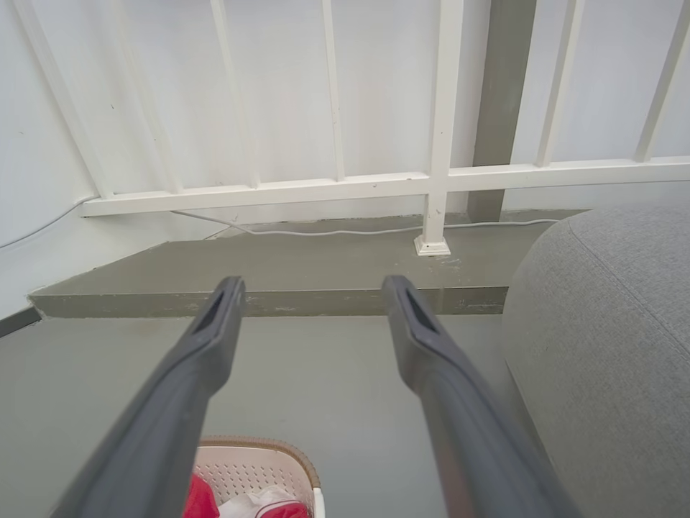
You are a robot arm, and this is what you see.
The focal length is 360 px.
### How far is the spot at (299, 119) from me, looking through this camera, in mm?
~911 mm

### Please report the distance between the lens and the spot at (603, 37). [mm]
~774 mm

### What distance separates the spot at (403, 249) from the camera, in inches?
~33.4 in

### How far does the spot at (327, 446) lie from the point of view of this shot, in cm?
~53.3 cm

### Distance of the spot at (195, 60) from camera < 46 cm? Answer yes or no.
no

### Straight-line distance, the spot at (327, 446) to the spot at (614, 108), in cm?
~94.7 cm

